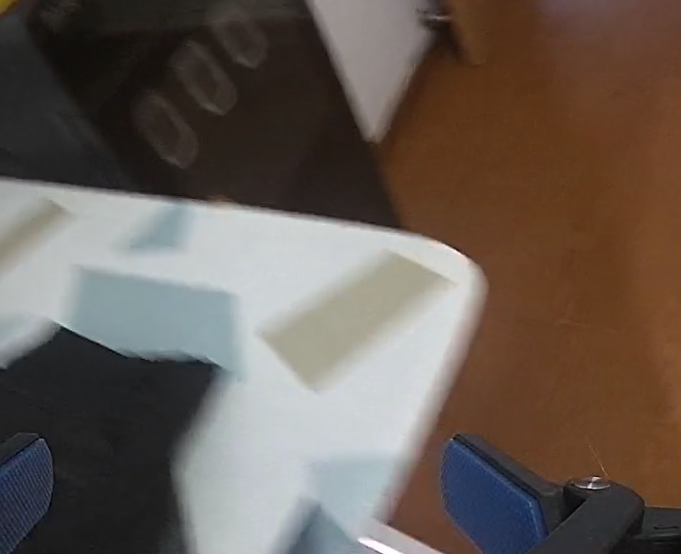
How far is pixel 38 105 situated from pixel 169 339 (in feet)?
0.766

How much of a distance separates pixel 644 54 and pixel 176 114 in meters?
1.295

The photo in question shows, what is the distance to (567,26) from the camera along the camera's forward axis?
1630mm

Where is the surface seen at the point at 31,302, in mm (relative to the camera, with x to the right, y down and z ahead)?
(-206, 17, 451)

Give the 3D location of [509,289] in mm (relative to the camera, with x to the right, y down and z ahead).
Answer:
(292, 21, 1221)

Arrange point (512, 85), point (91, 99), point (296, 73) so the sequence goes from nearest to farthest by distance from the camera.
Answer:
point (91, 99), point (296, 73), point (512, 85)

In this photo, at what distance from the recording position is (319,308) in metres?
0.363

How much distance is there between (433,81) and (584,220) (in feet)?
1.830

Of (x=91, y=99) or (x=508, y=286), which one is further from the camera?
(x=508, y=286)

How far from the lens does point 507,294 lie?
1216 mm

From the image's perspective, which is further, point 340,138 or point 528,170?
point 528,170

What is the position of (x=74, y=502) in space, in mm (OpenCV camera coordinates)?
(-118, 102, 298)

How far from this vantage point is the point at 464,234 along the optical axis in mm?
1325

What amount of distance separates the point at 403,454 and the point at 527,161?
1191 mm

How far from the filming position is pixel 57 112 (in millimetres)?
490

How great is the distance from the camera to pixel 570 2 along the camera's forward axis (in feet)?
5.536

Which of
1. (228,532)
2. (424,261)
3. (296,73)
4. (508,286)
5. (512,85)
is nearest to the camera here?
(228,532)

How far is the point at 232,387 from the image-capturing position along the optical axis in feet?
1.153

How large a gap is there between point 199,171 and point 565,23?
1.339 metres

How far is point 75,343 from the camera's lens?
37.9 centimetres

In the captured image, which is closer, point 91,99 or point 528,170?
point 91,99

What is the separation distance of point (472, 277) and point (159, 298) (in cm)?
18.1

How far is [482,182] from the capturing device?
1.394 m
